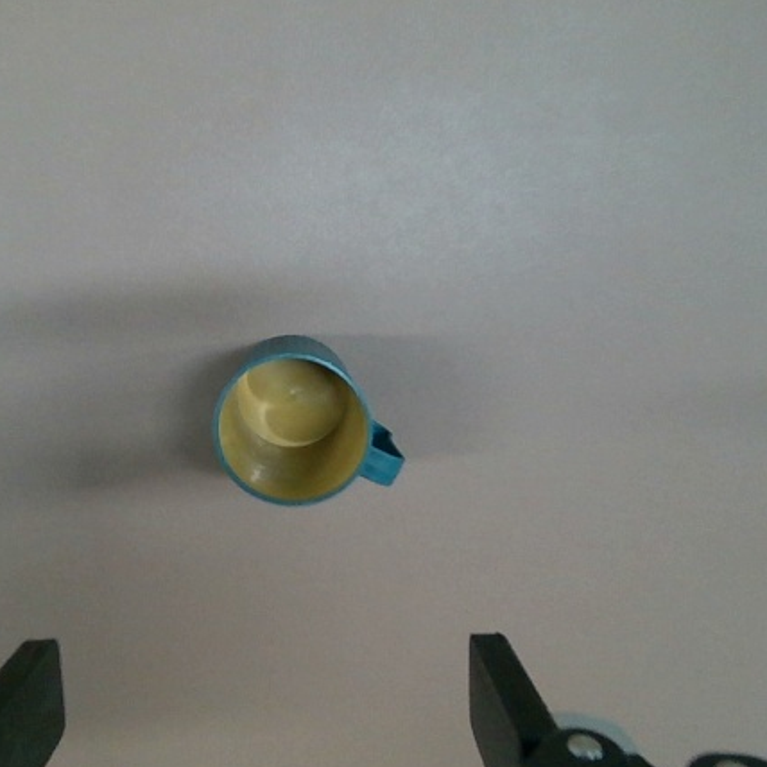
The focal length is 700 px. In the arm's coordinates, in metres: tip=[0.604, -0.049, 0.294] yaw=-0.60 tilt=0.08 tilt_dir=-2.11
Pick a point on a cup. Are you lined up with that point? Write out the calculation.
Cup: pixel (300, 436)
Where the gripper would land: (291, 395)
Offset right in the picture ≈ 0.006 m
Offset up in the picture ≈ -0.028 m
Picture right, in the arm's axes = (cos(yaw), sin(yaw)) = (cos(-0.60), sin(-0.60)) = (0.825, -0.565)
Picture up, in the arm's axes = (-sin(yaw), cos(yaw)) = (0.565, 0.825)
Move = offset right * picture right + offset up * picture up = 0.006 * (0.825, -0.565) + (-0.028) * (0.565, 0.825) = (-0.011, -0.026) m
Target = tip + move = (0.604, -0.049) + (-0.011, -0.026) = (0.593, -0.075) m
Length of the move = sqrt((-0.011)^2 + (-0.026)^2) = 0.028 m
Lined up (within 0.02 m)? 0.028 >= 0.02, so no
